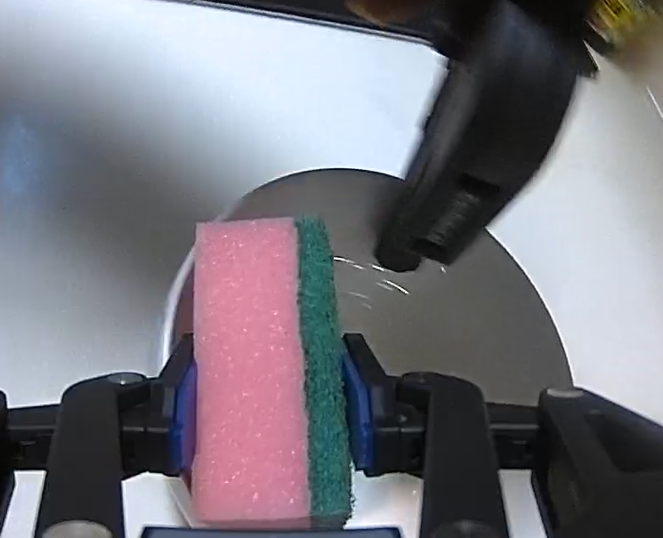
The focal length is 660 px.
Q: Depth reading at the sponge @ x=265, y=372 in centimeters?
A: Roughly 12.0 centimetres.
Q: Camera distance of point x=99, y=481 in centimeters?
A: Roughly 7.0 centimetres.
Q: Is it the case that point x=591, y=473 lies farther from the camera than point x=318, y=357? True or false?
A: False.
Q: What's the depth to point x=198, y=380 in centimeters?
A: Roughly 11.9 centimetres.
Q: Quick one: depth of point x=354, y=378 in centimeters?
A: Roughly 11.5 centimetres.
